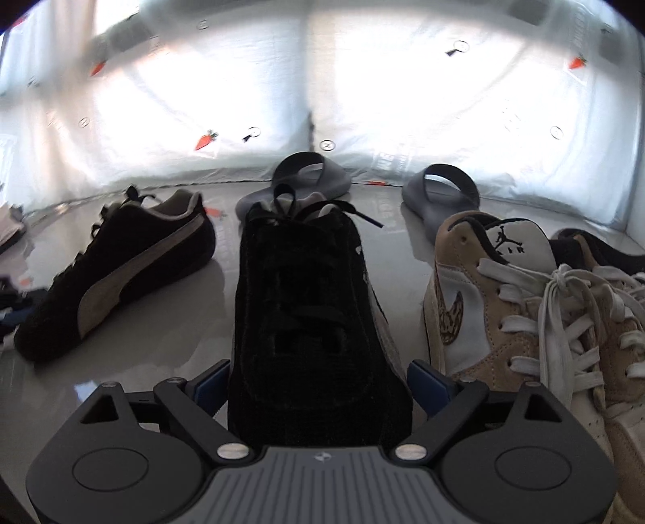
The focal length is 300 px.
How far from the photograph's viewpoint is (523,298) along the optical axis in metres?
0.115

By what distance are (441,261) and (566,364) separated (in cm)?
9.2

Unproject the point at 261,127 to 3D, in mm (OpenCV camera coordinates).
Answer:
(-140, -384, 615)

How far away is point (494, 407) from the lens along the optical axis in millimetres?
75

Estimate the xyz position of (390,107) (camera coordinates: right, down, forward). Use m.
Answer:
(0.140, -0.384, 0.527)

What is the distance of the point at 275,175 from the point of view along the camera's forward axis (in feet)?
1.549

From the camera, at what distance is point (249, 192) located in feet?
1.820

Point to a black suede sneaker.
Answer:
(311, 306)

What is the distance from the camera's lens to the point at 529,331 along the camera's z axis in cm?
10.9

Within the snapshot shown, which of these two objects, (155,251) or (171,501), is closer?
(171,501)

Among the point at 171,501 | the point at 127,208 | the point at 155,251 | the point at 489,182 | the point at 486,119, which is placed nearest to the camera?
the point at 171,501

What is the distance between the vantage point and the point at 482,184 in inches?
22.00

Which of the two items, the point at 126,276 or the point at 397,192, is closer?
the point at 126,276

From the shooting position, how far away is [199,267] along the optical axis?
302mm

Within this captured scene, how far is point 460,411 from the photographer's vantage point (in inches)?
2.78

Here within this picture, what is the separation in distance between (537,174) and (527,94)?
18.7 centimetres

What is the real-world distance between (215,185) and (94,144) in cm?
50.8

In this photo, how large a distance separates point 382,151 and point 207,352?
575 millimetres
